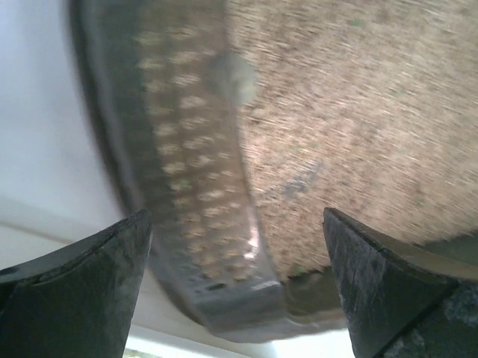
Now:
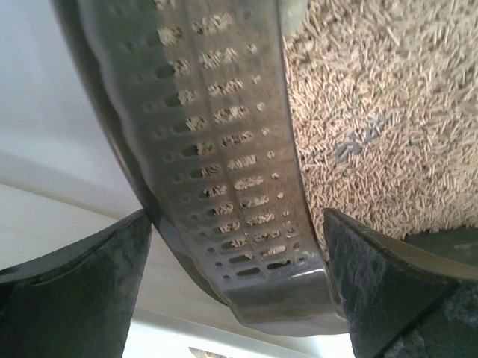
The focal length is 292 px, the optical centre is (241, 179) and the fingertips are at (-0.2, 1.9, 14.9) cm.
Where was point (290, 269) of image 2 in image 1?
[250, 283]
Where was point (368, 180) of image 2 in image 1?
[312, 212]
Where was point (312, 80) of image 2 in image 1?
[263, 136]
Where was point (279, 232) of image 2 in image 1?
[240, 251]
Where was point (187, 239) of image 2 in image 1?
[166, 259]
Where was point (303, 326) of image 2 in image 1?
[264, 333]
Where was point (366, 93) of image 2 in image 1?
[304, 145]
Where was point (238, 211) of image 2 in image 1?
[207, 234]
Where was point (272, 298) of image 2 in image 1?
[236, 309]
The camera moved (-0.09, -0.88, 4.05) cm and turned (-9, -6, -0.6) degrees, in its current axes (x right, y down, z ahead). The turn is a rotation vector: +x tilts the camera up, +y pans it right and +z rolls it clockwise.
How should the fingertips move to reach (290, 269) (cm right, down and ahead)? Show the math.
Match in image 1: (250, 283)
Lens distortion: small
With the camera's turn undone = (250, 283) rotated by (9, 6, 0.6) degrees = (279, 235)
Parallax in y = 235 - 269 = -34 px
Pixels from centre = 235 - 179 = 56 px
Depth = (focal length · move down - pixels from centre · move ahead) / parallax = (292 · (-0.88) - 56 · 4.05) / (-34) = (-256.96 - 226.8) / (-34) = -483.76 / (-34) = 14.2 cm
Right of the camera = (x - centre x) · depth / focal length = (290 - 241) · 14.2 / 292 = 2.4 cm
Down from the camera = (y - centre y) · depth / focal length = (269 - 179) · 14.2 / 292 = 4.4 cm
Offset = (right, down, depth) - fingertips = (2.4, 4.4, 14.2) - (-0.2, 1.9, 14.9) = (2.6, 2.5, -0.7) cm
Is that point where the fingertips would close? maybe
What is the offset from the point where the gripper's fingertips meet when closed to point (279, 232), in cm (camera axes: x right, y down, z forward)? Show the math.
Match in image 1: (240, 251)
Lens distortion: small
With the camera's turn undone = (240, 251) rotated by (9, 6, 0.6) degrees = (270, 204)
Parallax in y = 204 - 232 = -28 px
Pixels from centre = 204 - 179 = 25 px
Depth = (focal length · move down - pixels from centre · move ahead) / parallax = (292 · (-0.88) - 25 · 4.05) / (-28) = (-256.96 - 101.25) / (-28) = -358.21 / (-28) = 12.8 cm
Right of the camera = (x - centre x) · depth / focal length = (279 - 241) · 12.8 / 292 = 1.7 cm
Down from the camera = (y - centre y) · depth / focal length = (232 - 179) · 12.8 / 292 = 2.3 cm
Offset = (right, down, depth) - fingertips = (1.7, 2.3, 12.8) - (-0.2, 1.9, 14.9) = (1.9, 0.4, -2.1) cm
Is that point where the fingertips would close? maybe
